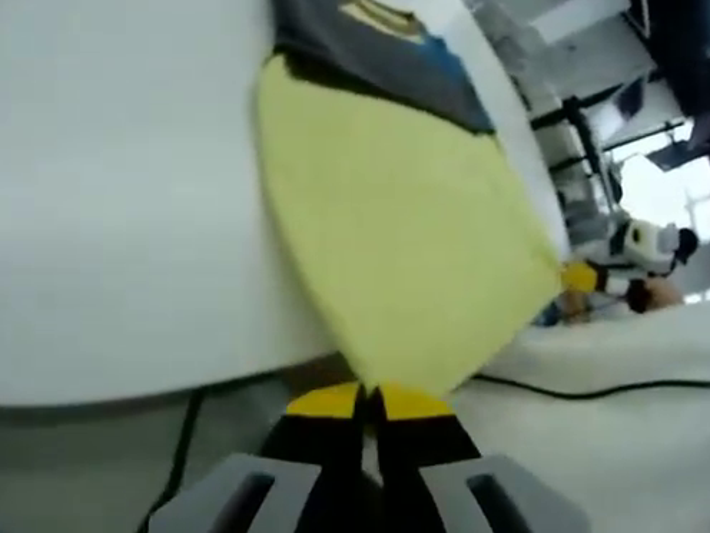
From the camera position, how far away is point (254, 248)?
0.501ft

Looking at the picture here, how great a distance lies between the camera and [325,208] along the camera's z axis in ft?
0.571

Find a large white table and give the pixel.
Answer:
(69, 178)

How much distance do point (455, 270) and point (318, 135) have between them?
13.9 cm

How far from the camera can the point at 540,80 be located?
3.400m

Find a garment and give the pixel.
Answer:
(384, 228)

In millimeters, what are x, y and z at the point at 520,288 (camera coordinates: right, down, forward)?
(166, 24, 274)

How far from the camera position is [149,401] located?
110 mm

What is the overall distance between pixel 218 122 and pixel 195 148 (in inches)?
0.91

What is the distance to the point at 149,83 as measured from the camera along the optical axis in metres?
0.124

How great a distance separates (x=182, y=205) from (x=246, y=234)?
38mm

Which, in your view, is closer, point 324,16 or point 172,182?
point 172,182

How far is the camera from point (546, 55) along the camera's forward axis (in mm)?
3169

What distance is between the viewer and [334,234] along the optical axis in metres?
0.171

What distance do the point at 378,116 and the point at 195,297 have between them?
19.0 cm

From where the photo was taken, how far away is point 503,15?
211.8 centimetres

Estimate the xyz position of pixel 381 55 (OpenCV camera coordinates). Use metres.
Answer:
(0.025, -0.213, 0.253)

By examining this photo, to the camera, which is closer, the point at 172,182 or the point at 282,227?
the point at 172,182

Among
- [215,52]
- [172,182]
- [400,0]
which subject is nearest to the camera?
[172,182]
